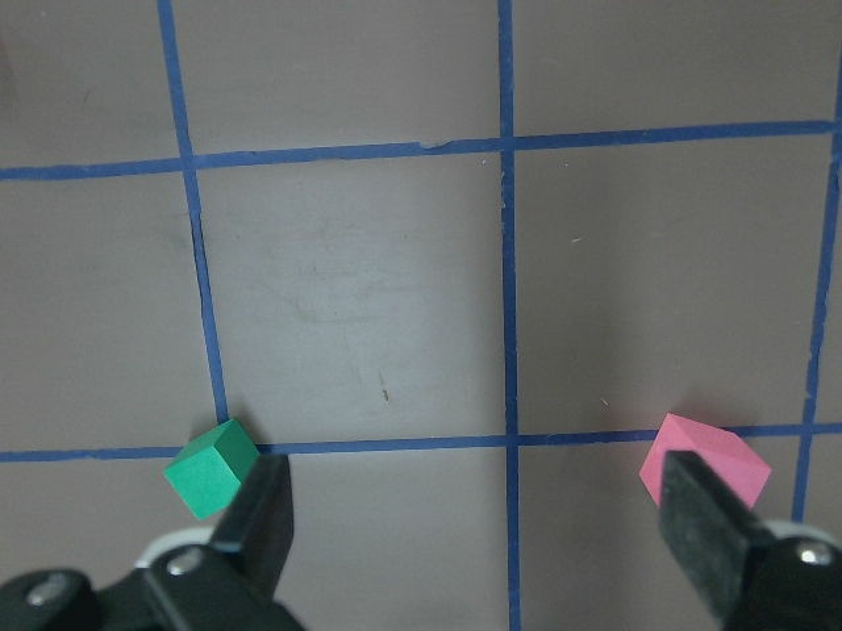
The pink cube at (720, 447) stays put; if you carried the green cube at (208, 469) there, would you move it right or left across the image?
right
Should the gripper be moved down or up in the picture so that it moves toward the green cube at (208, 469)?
down
